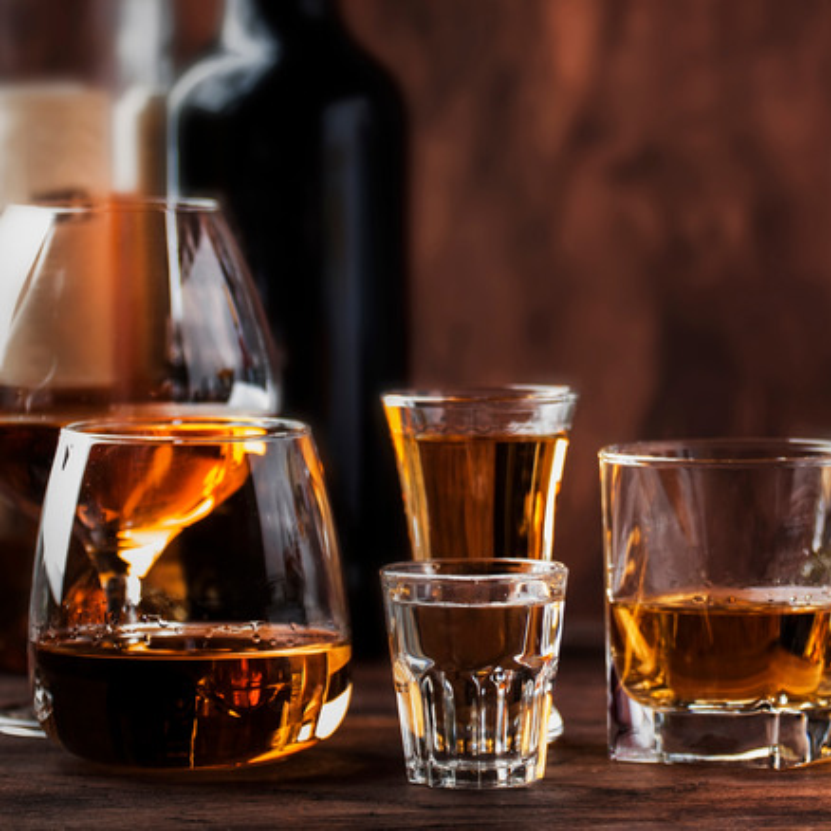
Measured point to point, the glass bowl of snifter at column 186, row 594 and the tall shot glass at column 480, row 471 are 10 cm apart.
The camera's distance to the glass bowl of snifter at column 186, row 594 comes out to 87 cm.
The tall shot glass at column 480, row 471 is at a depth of 92 cm.
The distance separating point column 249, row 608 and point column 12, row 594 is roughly 23 cm.
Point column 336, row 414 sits 108 cm from the camera.
